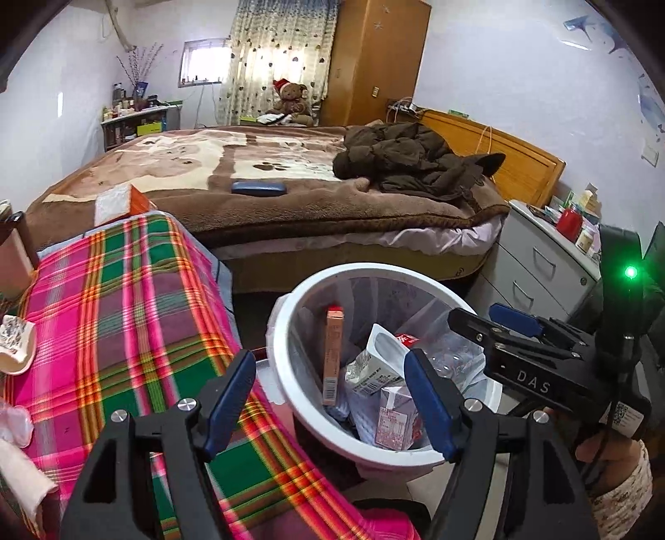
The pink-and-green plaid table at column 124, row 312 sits 0.200 m from the camera.
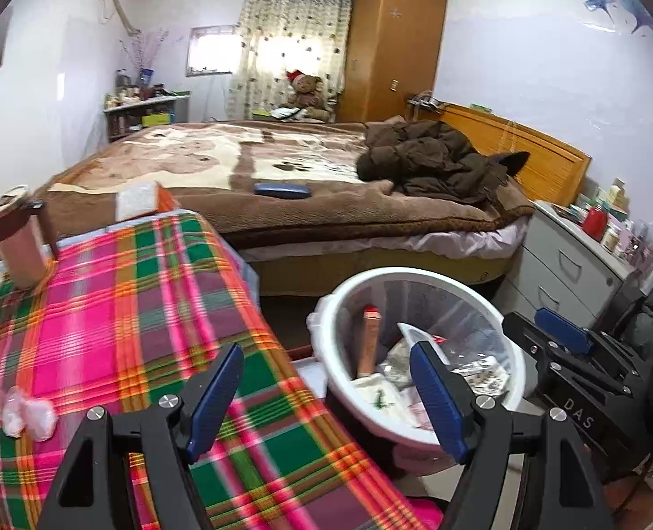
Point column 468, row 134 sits 1.365 m from the camera.
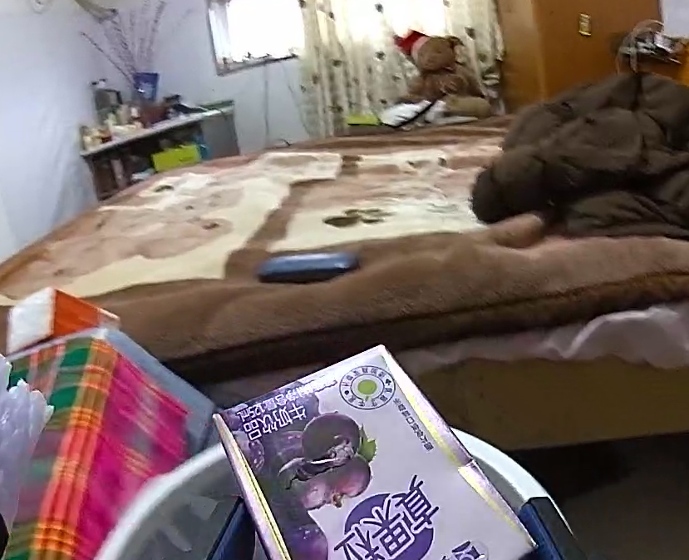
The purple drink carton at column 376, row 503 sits 0.100 m from the camera.
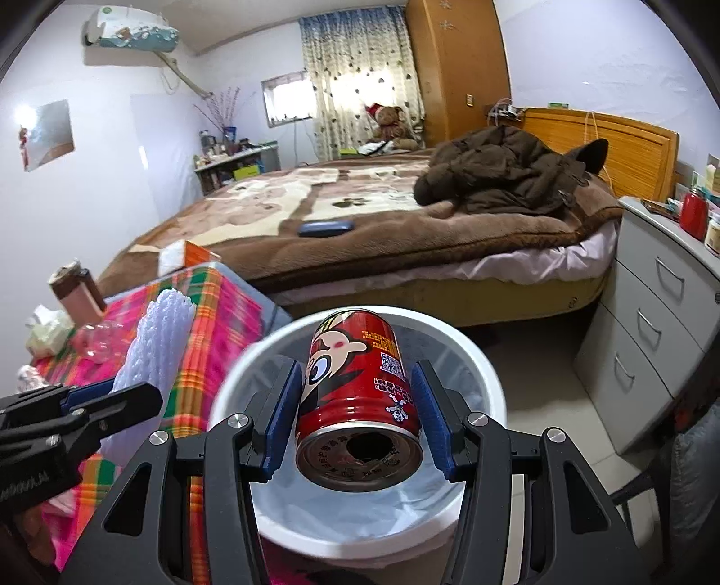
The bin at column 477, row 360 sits 0.214 m from the camera.
